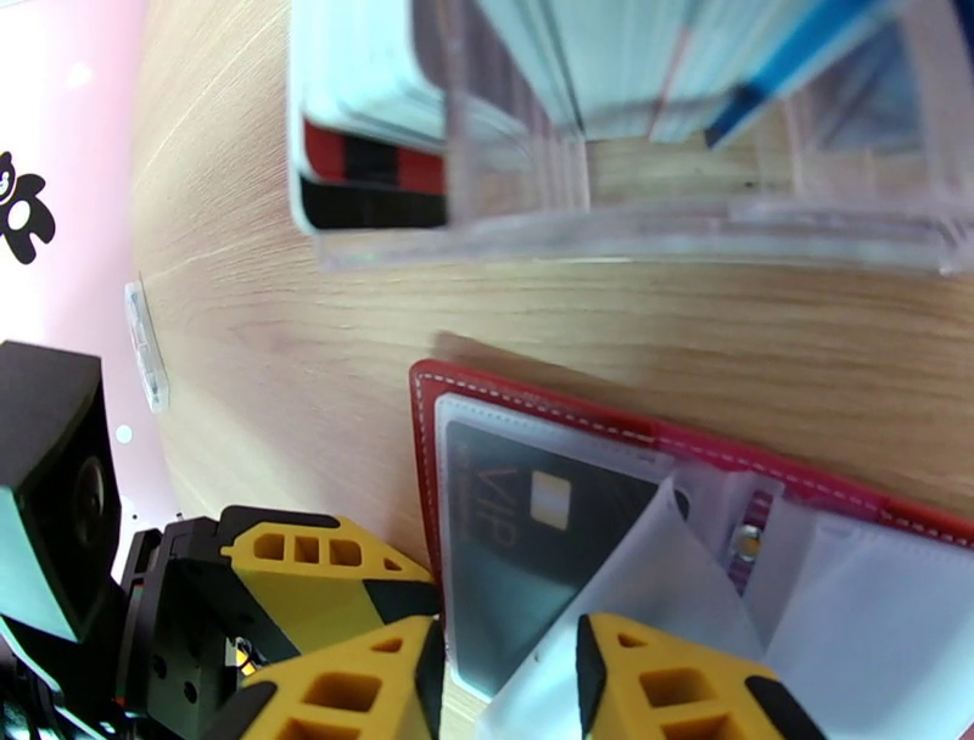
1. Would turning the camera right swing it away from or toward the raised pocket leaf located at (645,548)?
toward
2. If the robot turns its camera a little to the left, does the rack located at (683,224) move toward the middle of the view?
no
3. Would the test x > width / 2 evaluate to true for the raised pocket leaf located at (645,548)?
yes
